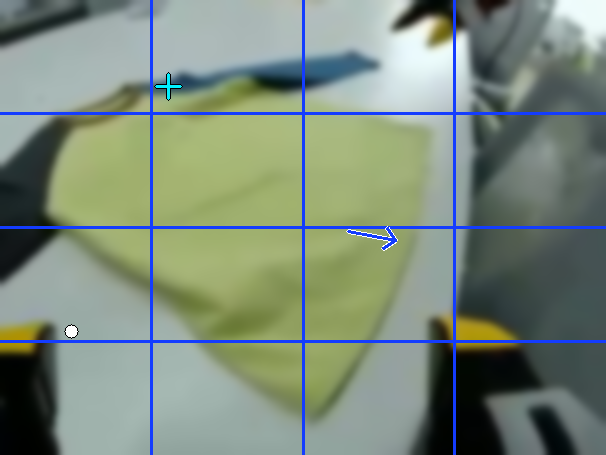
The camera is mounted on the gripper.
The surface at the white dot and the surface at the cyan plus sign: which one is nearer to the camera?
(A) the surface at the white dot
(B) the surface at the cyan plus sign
A
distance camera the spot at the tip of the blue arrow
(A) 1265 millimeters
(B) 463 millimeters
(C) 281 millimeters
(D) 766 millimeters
C
